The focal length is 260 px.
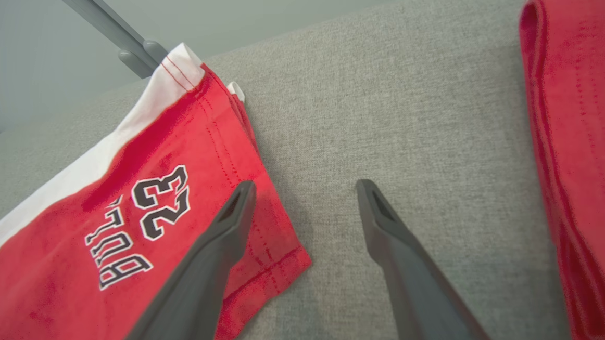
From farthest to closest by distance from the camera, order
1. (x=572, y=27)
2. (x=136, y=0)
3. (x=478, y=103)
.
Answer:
(x=136, y=0)
(x=478, y=103)
(x=572, y=27)

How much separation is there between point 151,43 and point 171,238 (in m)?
0.53

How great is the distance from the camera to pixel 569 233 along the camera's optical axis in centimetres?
7.4

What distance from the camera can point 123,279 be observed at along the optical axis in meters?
0.12

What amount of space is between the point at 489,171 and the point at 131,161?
175mm

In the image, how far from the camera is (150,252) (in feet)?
0.39

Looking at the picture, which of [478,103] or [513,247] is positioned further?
[478,103]

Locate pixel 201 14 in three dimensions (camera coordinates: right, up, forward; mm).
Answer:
(-183, 283, 450)

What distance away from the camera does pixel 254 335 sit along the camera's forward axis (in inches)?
4.06

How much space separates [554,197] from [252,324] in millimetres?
118

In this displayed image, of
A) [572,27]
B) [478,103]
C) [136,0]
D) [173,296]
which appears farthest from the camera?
[136,0]

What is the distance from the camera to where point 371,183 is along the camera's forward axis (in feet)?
0.34

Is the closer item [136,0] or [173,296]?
[173,296]

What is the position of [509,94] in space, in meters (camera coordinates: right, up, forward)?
(0.091, 0.033, 0.112)

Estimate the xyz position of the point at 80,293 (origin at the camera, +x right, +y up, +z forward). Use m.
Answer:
(-0.111, -0.062, 0.122)

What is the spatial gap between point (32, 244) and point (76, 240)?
0.112 ft

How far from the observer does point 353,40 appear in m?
0.16

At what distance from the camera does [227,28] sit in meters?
0.48

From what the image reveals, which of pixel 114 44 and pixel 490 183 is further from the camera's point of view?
pixel 114 44

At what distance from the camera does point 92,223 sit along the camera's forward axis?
0.13 meters

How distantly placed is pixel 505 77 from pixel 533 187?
54mm

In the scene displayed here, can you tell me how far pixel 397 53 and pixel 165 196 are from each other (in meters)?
0.15

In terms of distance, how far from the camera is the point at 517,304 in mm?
83
